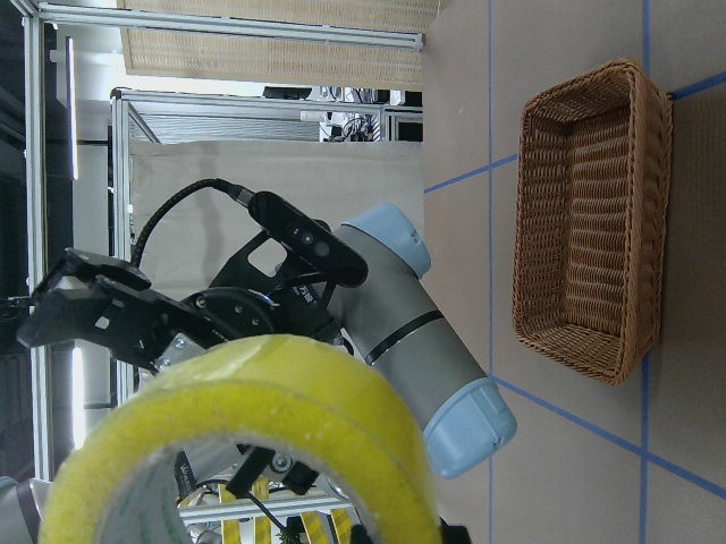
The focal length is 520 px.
(1) distance camera the surface at (322, 256)
(Unit: cm) Just the number.
Solution: 33.3
(2) i need the depth for the surface at (518, 258)
(Unit: cm) Just the number.
Solution: 74.5
(3) Which sits closer to the camera, the surface at (394, 332) or the surface at (425, 163), in this frame?
Solution: surface at (394, 332)
(4) Under 15 cm from the camera, the surface at (332, 443)?
Solution: yep
